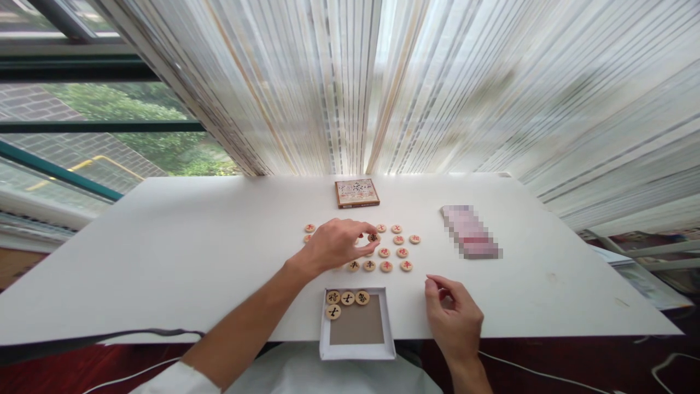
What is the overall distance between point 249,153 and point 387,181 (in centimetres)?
44.0

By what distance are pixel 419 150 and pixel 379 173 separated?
0.153 meters

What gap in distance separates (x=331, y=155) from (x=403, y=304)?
49.3 cm

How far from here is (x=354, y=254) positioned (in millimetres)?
273

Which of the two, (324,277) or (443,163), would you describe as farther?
(443,163)

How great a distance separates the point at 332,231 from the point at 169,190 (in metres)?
0.611

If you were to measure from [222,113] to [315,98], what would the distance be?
0.196 meters

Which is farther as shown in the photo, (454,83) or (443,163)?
(443,163)

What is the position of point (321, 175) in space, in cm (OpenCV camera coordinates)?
(-10.5, -9.0, 59.2)

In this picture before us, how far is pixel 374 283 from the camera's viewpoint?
0.340 m

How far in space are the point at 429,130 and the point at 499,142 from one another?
0.213 meters

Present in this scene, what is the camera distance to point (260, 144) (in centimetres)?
47.9

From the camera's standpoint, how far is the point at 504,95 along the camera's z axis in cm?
34.4

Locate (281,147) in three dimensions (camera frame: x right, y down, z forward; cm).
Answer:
(-18.9, -17.2, 46.1)

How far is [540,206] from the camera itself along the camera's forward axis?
1.605ft

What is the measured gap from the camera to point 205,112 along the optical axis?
356 millimetres

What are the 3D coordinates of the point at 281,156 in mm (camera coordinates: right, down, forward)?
(-209, -156, 511)

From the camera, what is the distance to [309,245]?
26.9cm

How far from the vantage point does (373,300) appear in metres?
0.315

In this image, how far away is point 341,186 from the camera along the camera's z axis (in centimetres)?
50.8

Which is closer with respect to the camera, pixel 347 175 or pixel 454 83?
pixel 454 83
